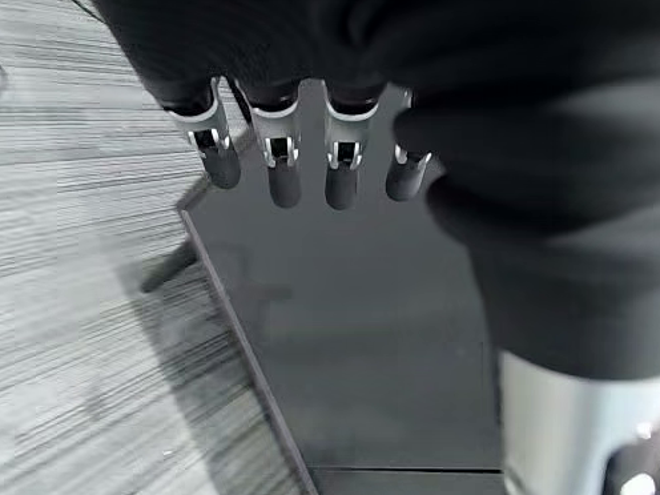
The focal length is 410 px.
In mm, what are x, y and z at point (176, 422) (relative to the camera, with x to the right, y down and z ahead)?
(-229, 262, 603)

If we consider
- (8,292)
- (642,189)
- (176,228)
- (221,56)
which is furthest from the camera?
(176,228)

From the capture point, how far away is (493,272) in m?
0.072

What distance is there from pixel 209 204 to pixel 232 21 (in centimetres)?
46.3

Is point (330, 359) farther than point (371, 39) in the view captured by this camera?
Yes

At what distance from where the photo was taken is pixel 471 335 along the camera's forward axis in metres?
0.351

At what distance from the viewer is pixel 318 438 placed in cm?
50.1

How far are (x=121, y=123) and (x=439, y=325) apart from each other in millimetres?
658

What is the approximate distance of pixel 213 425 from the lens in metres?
0.640

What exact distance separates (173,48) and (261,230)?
39.0cm

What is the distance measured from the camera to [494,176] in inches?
2.44

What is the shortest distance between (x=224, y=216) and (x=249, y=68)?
431mm

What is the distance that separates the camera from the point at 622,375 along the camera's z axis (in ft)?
0.231

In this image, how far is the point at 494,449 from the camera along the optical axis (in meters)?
0.365

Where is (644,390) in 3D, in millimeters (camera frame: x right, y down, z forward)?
(55, 25, 73)

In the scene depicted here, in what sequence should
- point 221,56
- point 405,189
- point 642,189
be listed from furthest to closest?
point 405,189 > point 221,56 > point 642,189

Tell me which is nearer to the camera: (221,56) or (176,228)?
(221,56)

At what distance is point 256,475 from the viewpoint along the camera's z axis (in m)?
0.659

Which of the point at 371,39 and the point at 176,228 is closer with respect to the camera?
the point at 371,39

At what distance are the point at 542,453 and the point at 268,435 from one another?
0.688 m

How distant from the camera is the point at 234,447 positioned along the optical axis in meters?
0.650

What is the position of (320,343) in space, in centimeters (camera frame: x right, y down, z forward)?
(-1.2, 10.8, 45.6)
